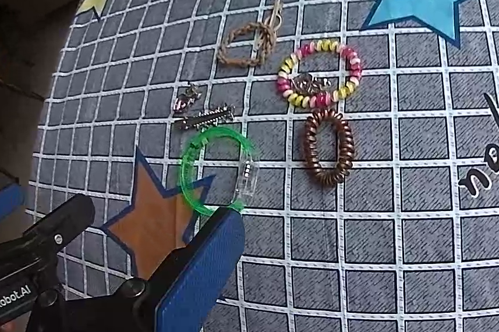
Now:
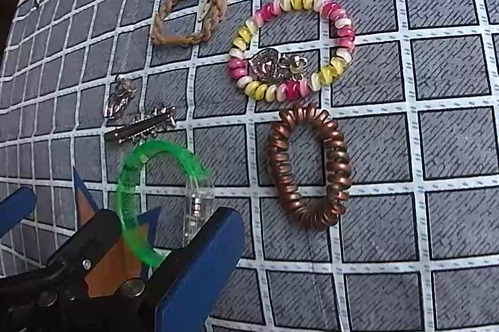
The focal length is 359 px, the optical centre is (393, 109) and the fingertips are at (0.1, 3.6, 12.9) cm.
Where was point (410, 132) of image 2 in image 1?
[393, 130]
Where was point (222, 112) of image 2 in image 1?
[270, 112]
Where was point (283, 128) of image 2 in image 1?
[312, 123]
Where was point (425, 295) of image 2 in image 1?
[397, 236]
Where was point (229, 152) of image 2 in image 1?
[273, 138]
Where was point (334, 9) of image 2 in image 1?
[349, 51]
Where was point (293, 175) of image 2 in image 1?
[317, 153]
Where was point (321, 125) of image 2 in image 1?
[337, 123]
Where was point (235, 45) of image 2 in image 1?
[282, 69]
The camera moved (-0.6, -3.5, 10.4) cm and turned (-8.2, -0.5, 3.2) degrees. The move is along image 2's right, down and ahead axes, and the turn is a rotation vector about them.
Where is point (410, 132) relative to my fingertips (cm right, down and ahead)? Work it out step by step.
In image 1: (393, 130)
Lens distortion: small
Corrected for the turn = (393, 130) rotated by (8.2, 0.5, -3.2) degrees = (396, 78)
Disparity in y = 78 − 132 = -54 px
Pixels from centre = 78 − 109 = -31 px
Depth = (focal length × move down − pixels from centre × move ahead) ÷ disparity = (359 × (-3.5) − (-31) × 10.4) ÷ (-54) = (-1256.5 − (-322.4)) ÷ (-54) = -934.1 ÷ (-54) = 17.3 cm
Right of the camera = (x − centre x) × depth ÷ focal length = (410 − 393) × 17.3 ÷ 359 = 0.8 cm
Down from the camera = (y − centre y) × depth ÷ focal length = (132 − 109) × 17.3 ÷ 359 = 1.1 cm
Offset = (right, down, depth) − fingertips = (0.8, 1.1, 17.3) − (0.1, 3.6, 12.9) = (0.7, -2.5, 4.4) cm
Would closing now pinch that exact spot? no
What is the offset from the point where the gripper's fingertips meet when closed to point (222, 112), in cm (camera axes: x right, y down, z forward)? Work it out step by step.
In image 1: (270, 112)
Lens distortion: too large to triangulate
Depth ≈ 18.6 cm
Right of the camera ≈ -9.6 cm
Down from the camera ≈ 0.2 cm
Offset = (right, down, depth) − fingertips = (-9.6, 0.2, 18.6) − (0.1, 3.6, 12.9) = (-9.7, -3.4, 5.7) cm
Would closing now pinch that exact spot? no
